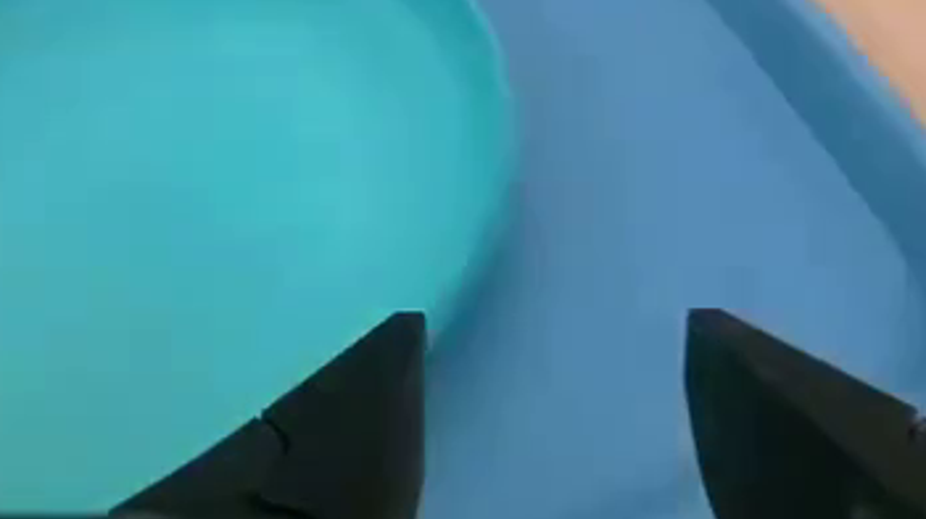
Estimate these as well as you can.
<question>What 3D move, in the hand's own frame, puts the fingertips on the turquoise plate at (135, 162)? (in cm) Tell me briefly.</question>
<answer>Move 12.7 centimeters left, 3.6 centimeters down and 18.4 centimeters forward.</answer>
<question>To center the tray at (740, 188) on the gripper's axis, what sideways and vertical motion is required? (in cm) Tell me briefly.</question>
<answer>The gripper should go 7.8 centimeters right and 4.1 centimeters down.</answer>
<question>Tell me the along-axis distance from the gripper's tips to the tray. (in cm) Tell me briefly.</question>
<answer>It's 17.1 centimeters.</answer>
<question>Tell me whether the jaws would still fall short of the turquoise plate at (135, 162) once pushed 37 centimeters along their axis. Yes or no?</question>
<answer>No.</answer>
